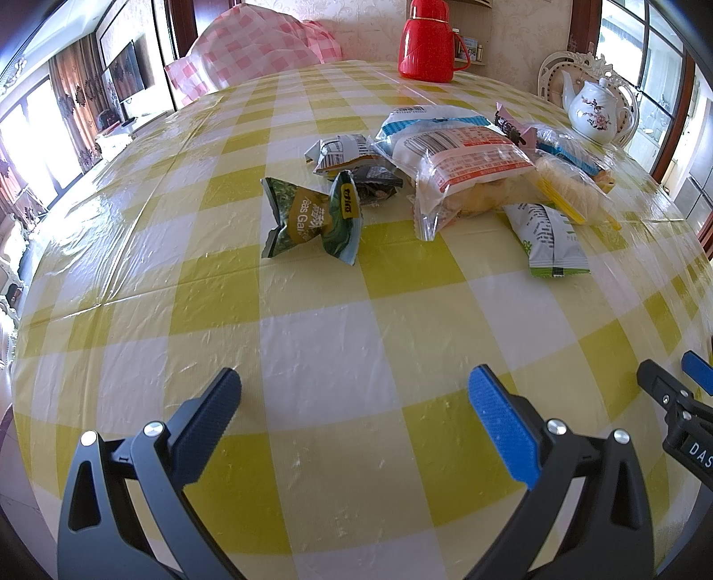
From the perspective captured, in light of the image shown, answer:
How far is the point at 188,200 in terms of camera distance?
0.654 feet

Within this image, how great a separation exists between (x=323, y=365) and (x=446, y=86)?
0.644 meters

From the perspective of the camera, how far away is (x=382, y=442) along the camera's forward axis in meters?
0.099

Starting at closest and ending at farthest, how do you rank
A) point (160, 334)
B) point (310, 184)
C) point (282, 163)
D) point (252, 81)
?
point (160, 334) → point (310, 184) → point (282, 163) → point (252, 81)

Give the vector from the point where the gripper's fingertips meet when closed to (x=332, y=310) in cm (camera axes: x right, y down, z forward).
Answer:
(-1.1, -2.6, 0.5)

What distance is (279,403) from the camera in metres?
0.108

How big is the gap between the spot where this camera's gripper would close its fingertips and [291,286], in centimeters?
5.3

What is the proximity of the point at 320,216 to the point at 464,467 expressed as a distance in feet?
0.437

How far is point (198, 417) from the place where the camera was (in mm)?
72

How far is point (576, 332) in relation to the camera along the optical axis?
124 mm

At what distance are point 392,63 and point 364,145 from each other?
80.4 cm

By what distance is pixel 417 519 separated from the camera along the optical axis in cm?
7.9

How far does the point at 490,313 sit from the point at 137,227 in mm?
283

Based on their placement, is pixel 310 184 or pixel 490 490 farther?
pixel 310 184

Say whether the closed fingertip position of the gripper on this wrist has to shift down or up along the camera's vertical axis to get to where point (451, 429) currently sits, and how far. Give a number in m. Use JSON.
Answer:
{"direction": "down", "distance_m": 0.022}

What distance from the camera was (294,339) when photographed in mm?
126

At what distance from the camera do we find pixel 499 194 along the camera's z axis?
0.161 m

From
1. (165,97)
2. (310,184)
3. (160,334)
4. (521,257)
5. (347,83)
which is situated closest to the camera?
(160,334)

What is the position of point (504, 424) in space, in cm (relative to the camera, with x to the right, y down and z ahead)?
(5.0, 4.4, 7.6)

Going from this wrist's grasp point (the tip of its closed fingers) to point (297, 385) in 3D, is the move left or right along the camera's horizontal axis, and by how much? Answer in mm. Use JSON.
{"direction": "left", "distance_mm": 25}

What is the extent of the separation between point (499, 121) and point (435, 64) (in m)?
0.416

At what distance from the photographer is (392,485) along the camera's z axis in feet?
0.289

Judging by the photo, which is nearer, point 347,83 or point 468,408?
point 468,408

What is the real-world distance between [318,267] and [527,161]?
0.165 m

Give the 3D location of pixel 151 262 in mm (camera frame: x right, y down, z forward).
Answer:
(-148, -23, 158)

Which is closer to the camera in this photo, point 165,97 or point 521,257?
point 521,257

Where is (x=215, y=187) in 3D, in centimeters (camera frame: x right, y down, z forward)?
(-12.4, -9.4, 20.8)
